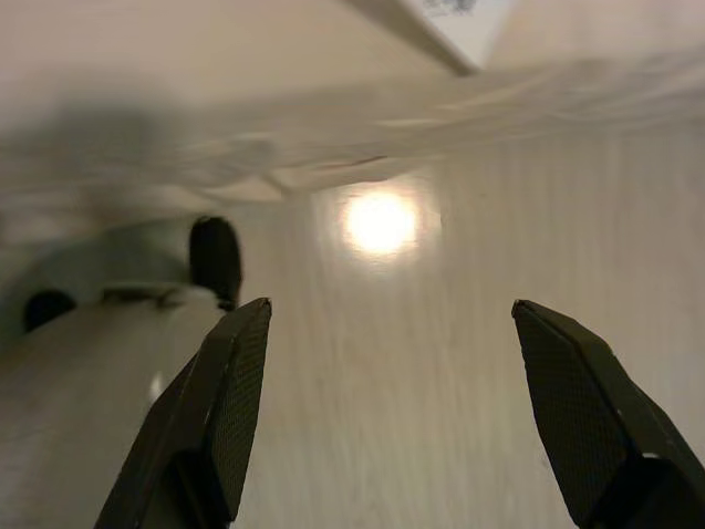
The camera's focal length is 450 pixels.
> How far apart, point to point, are point 530,234 and point 469,75 (m)?
around 0.562m
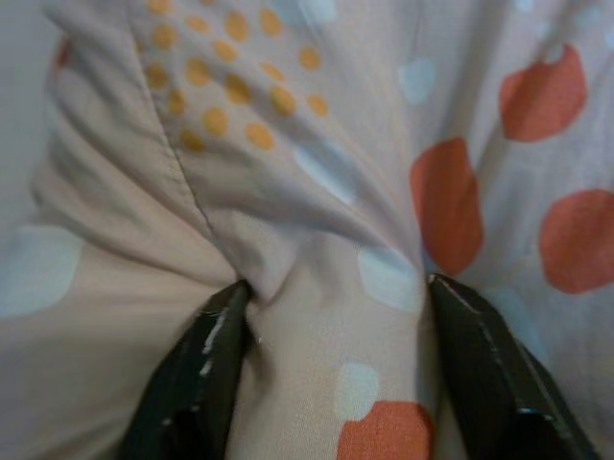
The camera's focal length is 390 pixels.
> How far apart, point to point, are point 65,102 and point 532,384 (m)?
around 0.129m
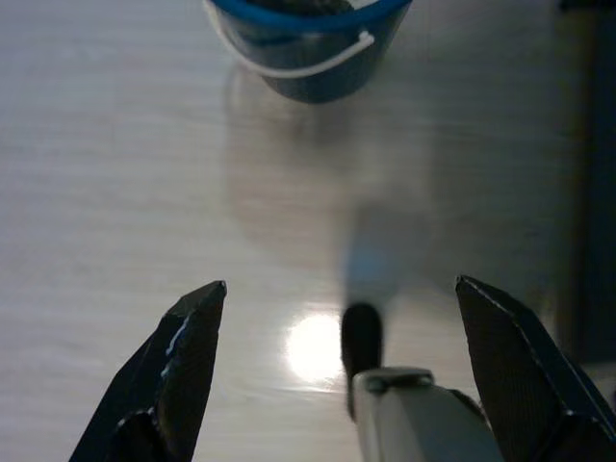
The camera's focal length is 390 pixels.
> How far apart, point to point, are point 220,289 and point 159,438 (m)?
around 0.049m
